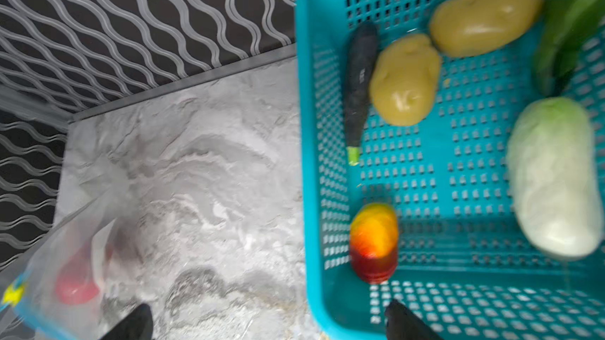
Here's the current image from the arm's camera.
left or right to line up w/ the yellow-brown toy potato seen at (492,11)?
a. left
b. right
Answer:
b
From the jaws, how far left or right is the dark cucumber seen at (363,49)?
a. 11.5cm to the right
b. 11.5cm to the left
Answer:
a
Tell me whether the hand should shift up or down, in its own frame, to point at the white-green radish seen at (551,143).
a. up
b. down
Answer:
a
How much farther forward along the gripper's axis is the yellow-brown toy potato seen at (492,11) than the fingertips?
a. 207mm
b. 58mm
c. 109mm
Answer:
a
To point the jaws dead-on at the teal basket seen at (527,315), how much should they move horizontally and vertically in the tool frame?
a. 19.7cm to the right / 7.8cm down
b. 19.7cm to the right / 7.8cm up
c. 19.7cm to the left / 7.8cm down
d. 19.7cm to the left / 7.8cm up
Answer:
a
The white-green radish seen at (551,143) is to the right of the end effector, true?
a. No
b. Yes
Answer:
b
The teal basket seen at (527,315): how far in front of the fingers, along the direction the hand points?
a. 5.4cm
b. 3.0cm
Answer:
a
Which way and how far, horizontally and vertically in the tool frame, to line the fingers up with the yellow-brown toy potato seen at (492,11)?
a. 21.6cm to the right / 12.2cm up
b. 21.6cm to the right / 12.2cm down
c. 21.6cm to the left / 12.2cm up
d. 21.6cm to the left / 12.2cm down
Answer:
a
